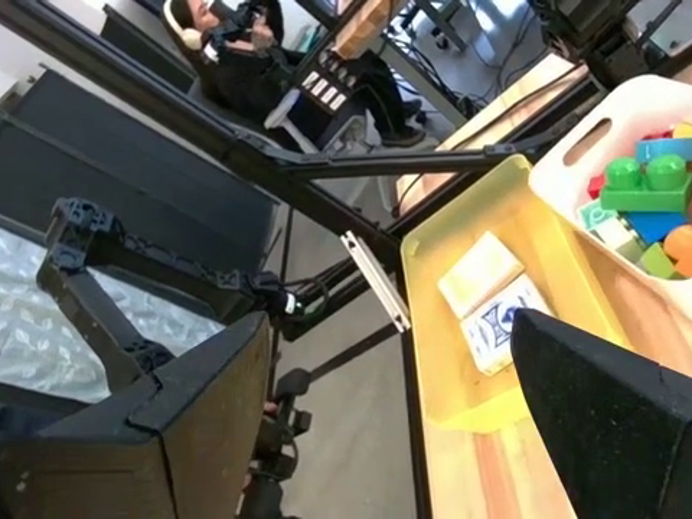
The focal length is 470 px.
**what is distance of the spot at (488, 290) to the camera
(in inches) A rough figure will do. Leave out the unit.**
20

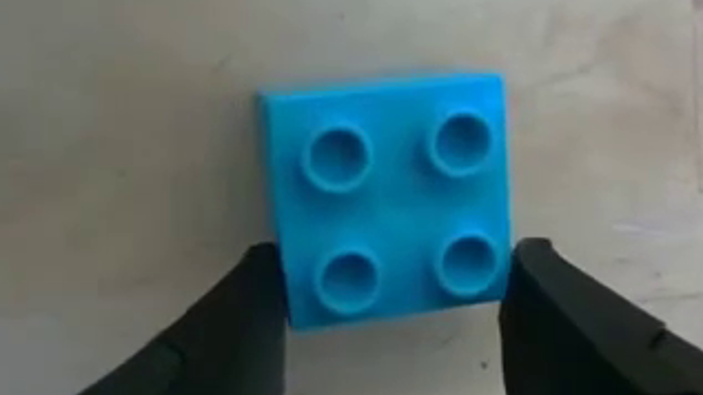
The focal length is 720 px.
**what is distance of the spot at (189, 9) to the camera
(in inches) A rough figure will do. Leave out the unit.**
4

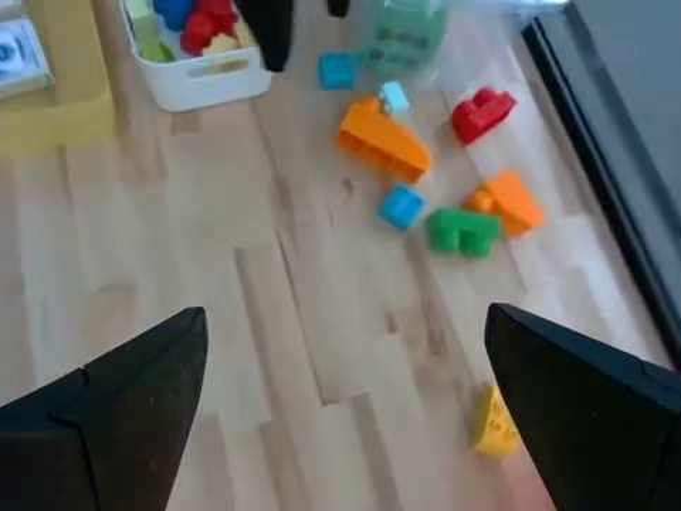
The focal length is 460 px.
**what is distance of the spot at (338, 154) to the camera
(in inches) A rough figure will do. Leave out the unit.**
19

